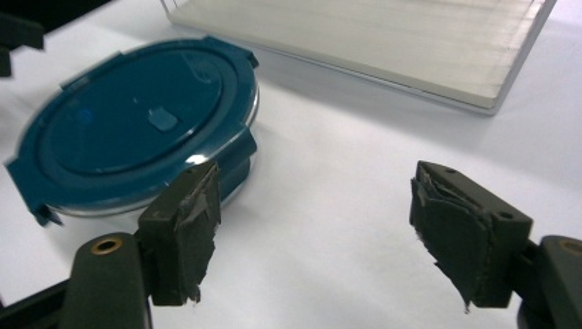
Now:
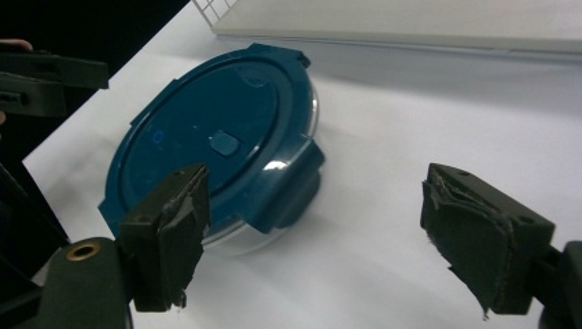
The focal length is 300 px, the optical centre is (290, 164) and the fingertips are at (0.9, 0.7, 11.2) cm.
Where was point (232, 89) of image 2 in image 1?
[179, 72]
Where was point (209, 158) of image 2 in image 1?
[145, 130]
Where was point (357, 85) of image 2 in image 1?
[295, 95]
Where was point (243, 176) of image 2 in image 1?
[176, 152]
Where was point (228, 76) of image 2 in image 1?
[177, 59]
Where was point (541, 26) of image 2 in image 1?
[445, 77]
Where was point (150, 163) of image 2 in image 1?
[77, 128]
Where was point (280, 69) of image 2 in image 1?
[229, 63]
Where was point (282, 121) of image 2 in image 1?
[222, 108]
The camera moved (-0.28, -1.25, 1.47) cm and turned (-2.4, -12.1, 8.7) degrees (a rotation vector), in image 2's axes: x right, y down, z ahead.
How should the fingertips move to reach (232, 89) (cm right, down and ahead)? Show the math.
Same point in image 1: (179, 72)
Lens distortion: small
Corrected for the turn = (179, 72) rotated by (2.4, 12.1, -8.7) degrees = (233, 76)
Parallax in y = 76 - 89 = -13 px
Pixels from centre = 76 - 164 = -88 px
Depth = (focal length * move down - pixels from centre * move ahead) / parallax = (300 * (-1.25) - (-88) * 1.47) / (-13) = (-375 - (-129.36)) / (-13) = -245.64 / (-13) = 18.9 cm
Right of the camera = (x - centre x) * depth / focal length = (232 - 290) * 18.9 / 300 = -3.7 cm
Down from the camera = (y - centre y) * depth / focal length = (89 - 164) * 18.9 / 300 = -4.7 cm
From the fingertips = (right, down, depth) - fingertips = (-3.7, -4.7, 18.9) - (0.9, 0.7, 11.2) = (-4.6, -5.4, 7.7) cm
Between the fingers? no
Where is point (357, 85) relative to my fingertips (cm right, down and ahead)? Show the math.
Same point in image 1: (295, 95)
Lens distortion: small
Corrected for the turn = (295, 95) rotated by (2.4, 12.1, -8.7) degrees = (348, 75)
Parallax in y = 75 - 85 = -10 px
Pixels from centre = 75 - 164 = -89 px
Depth = (focal length * move down - pixels from centre * move ahead) / parallax = (300 * (-1.25) - (-89) * 1.47) / (-10) = (-375 - (-130.83)) / (-10) = -244.17 / (-10) = 24.4 cm
Right of the camera = (x - centre x) * depth / focal length = (357 - 290) * 24.4 / 300 = 5.4 cm
Down from the camera = (y - centre y) * depth / focal length = (85 - 164) * 24.4 / 300 = -6.4 cm
From the fingertips = (right, down, depth) - fingertips = (5.4, -6.4, 24.4) - (0.9, 0.7, 11.2) = (4.5, -7.1, 13.2) cm
Between the fingers? no
